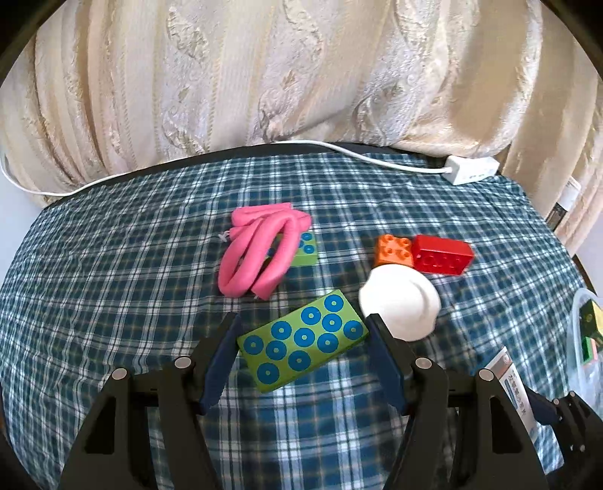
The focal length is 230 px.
What's the length of the vector from the white round lid seen at (400, 307) to the red brick seen at (443, 254)? Answer: roughly 74 millimeters
Quick check: how far is the cream curtain seen at (302, 75) from the pink foam tube seen at (260, 253)? Answer: Close to 283 millimeters.
please estimate depth for the spot at pixel (270, 409) Answer: The camera is 126 millimeters from the spot at pixel (270, 409).
is the orange brick seen at (394, 251) behind the cream curtain seen at (302, 75) depth-wise
Yes or no? Answer: no
What's the straight distance from the orange brick seen at (394, 251) over to the plaid tablecloth seen at (113, 283)? Answer: The distance is about 281 millimeters.
the depth at the spot at pixel (149, 334)? Answer: Around 155 millimeters.
How far is the spot at pixel (205, 199) away from the spot at pixel (149, 334)? Answer: Best guess: 179 millimeters.
